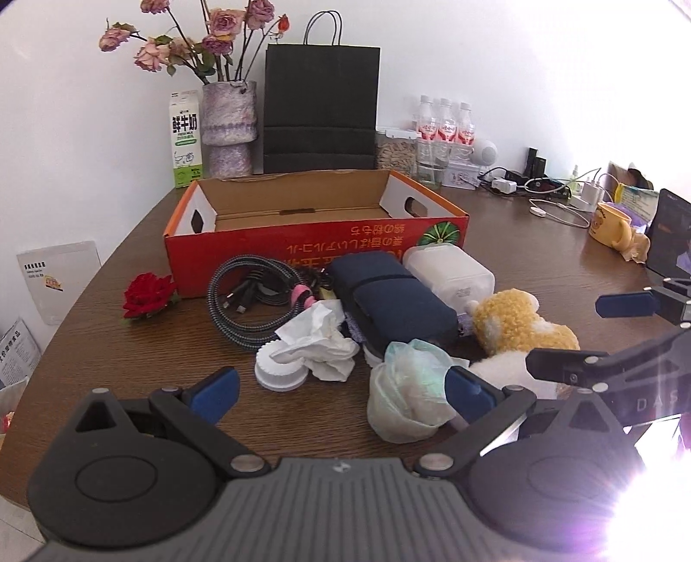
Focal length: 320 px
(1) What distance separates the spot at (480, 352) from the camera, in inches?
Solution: 10.3 inches
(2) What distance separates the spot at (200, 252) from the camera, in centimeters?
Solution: 28.1 centimeters
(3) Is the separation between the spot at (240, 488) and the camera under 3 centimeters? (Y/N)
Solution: N
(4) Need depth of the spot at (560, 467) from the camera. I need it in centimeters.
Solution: 4.9 centimeters
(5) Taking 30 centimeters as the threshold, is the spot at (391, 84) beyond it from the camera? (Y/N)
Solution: Y
